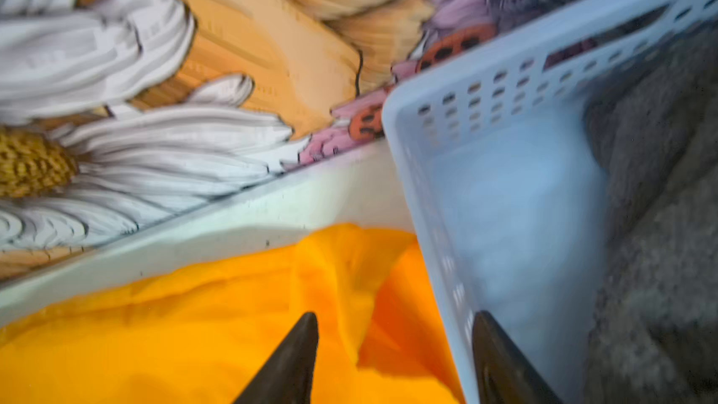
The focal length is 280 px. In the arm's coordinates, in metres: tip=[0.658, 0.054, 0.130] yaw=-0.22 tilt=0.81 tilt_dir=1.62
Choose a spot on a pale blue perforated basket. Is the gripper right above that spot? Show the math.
Pale blue perforated basket: at (502, 178)
Going straight down, the gripper lands at: (433, 293)
Offset right in the picture: about 0.052 m
Offset up in the picture: about 0.072 m
Picture right, in the arm's axes = (cos(yaw), sin(yaw)) = (cos(-0.22), sin(-0.22)) = (0.976, -0.218)
Picture up, in the arm's axes = (-sin(yaw), cos(yaw)) = (0.218, 0.976)
Move = offset right * picture right + offset up * picture up = 0.052 * (0.976, -0.218) + 0.072 * (0.218, 0.976) = (0.066, 0.059) m
Goal = tip + move = (0.658, 0.054) + (0.066, 0.059) = (0.724, 0.113) m
Length of the move = sqrt(0.066^2 + 0.059^2) = 0.089 m
Lined up (within 0.02 m)? 0.089 >= 0.02, so no
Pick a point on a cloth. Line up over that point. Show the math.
Cloth: at (174, 338)
Going straight down, the gripper lands at: (433, 293)
Offset right in the picture: about -0.199 m
Offset up in the picture: about -0.032 m
Picture right, in the arm's axes = (cos(yaw), sin(yaw)) = (cos(-0.22), sin(-0.22)) = (0.976, -0.218)
Picture up, in the arm's axes = (-sin(yaw), cos(yaw)) = (0.218, 0.976)
Move = offset right * picture right + offset up * picture up = -0.199 * (0.976, -0.218) + (-0.032) * (0.218, 0.976) = (-0.201, 0.012) m
Goal = tip + move = (0.658, 0.054) + (-0.201, 0.012) = (0.457, 0.066) m
Length of the move = sqrt((-0.201)^2 + 0.012^2) = 0.201 m
Lined up before the move (within 0.02 m)? 0.201 >= 0.02, so no
